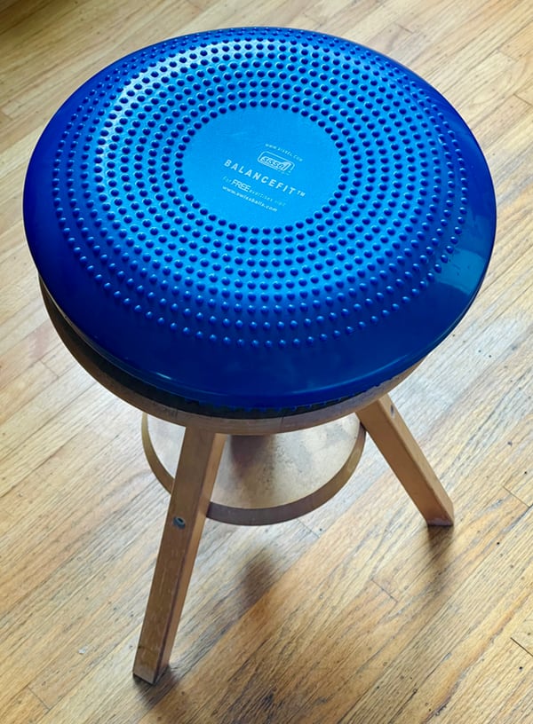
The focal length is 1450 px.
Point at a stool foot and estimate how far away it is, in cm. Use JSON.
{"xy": [178, 550], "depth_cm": 123.8}
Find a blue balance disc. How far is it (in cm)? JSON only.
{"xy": [258, 219], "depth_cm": 107.0}
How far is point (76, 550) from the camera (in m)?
1.43
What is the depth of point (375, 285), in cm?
105.0
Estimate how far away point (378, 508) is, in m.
1.47
